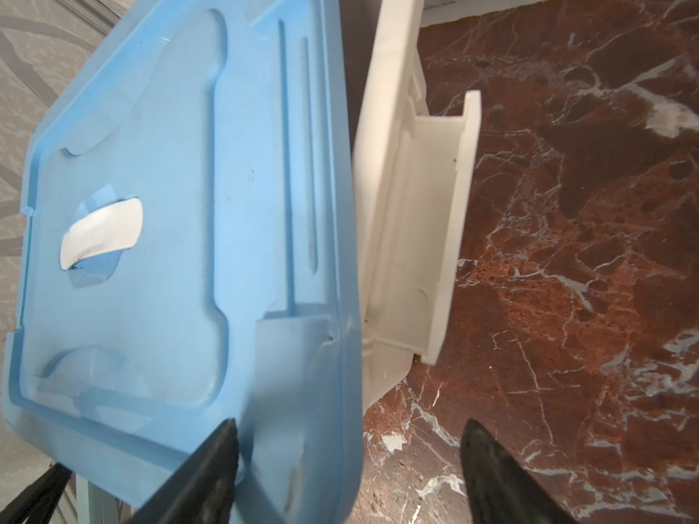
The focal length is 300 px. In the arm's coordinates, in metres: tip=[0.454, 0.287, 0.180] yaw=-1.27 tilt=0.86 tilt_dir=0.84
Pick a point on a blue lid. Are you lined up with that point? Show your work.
Blue lid: pixel (198, 324)
Spot straight below the gripper: (342, 432)
Offset right in the image ≈ -0.058 m
Offset up in the image ≈ 0.033 m
Image right, in the arm's axes = (cos(yaw), sin(yaw)) = (cos(-1.27), sin(-1.27)) = (0.296, -0.955)
Image up, in the arm's axes = (-sin(yaw), cos(yaw)) = (0.955, 0.296)
Move = offset right × image right + offset up × image up = -0.058 × (0.296, -0.955) + 0.033 × (0.955, 0.296) = (0.014, 0.065) m
Goal = tip + move = (0.454, 0.287) + (0.014, 0.065) = (0.468, 0.352) m
Distance to move = √(0.014² + 0.065²) = 0.066 m
Lined up (within 0.02 m)? 0.066 ≥ 0.02, so no
